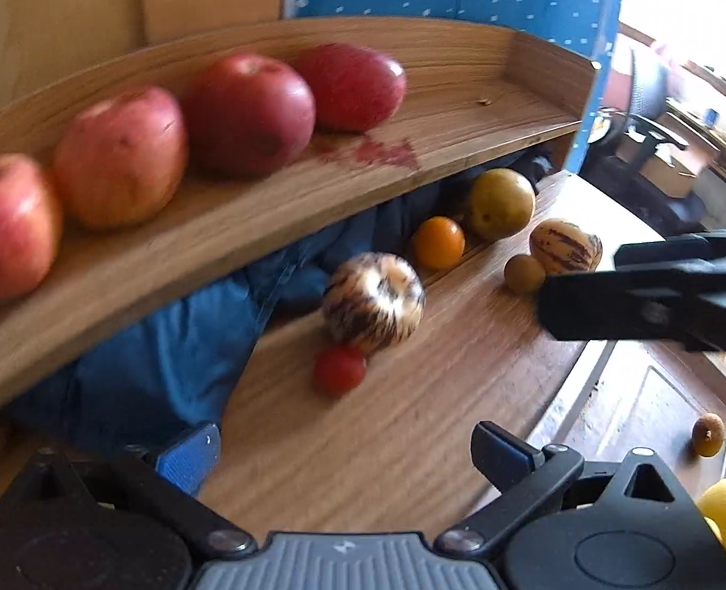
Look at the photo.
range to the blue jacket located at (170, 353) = 149 millimeters
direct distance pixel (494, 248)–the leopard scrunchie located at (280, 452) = not in frame
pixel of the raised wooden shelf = (476, 112)
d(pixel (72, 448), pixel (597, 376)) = 301 millimeters
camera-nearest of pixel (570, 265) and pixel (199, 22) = pixel (199, 22)
